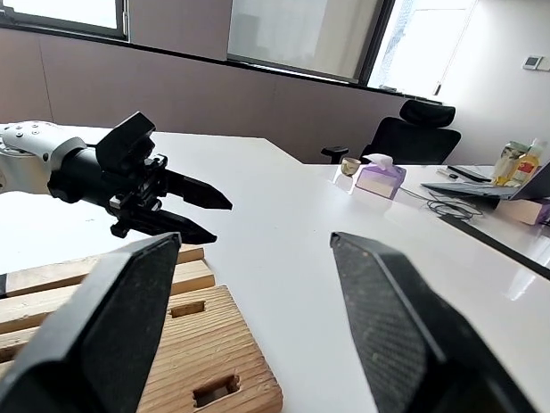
[request] How far into the scene is the spot at pixel (x=160, y=326), counting from the camera? Report lengths in millimetres. Roughly is fine. Answer in a sentence.
[reply] The camera is 82 mm from the spot at pixel (x=160, y=326).
[request] I'd like the distance from the camera to the spot at pixel (x=356, y=325). Report lengths in millimetres. Roughly is fine. Answer in a sentence.
[reply] It's 81 mm away.
[request] What's the range from the camera to the spot at pixel (x=214, y=263)? Report lengths in millimetres. Roughly is fine. Tell me briefly.
[reply] About 368 mm from the camera.
[request] Guess how far the spot at pixel (x=144, y=144) is from the lens. Report lengths in millimetres. Roughly is fine. Tell me briefly.
[reply] 256 mm or so.
[request] Can you tell how far the spot at pixel (x=173, y=303) is from the camera? Report lengths in millimetres. Roughly is fine. Answer in a sentence.
[reply] It's 269 mm away.
[request] How far are the spot at pixel (x=398, y=379) and the spot at pixel (x=214, y=263) from each other? Report lengths in millimetres. Roughly is fine. Answer in a sentence.
[reply] It comes to 330 mm.
